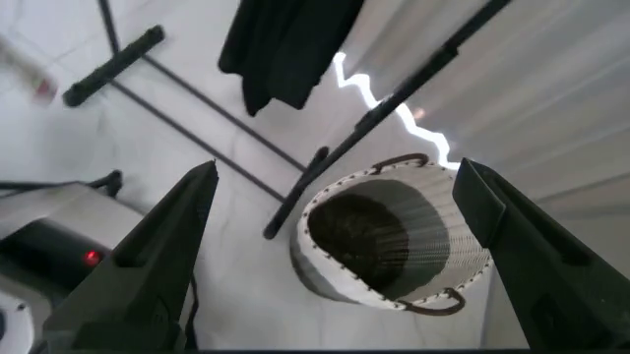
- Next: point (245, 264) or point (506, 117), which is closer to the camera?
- point (245, 264)
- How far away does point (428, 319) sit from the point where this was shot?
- Around 1137 millimeters.
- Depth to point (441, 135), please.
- The depth is 1444 millimeters.
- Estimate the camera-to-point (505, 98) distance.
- Somewhere near 1162 millimeters.
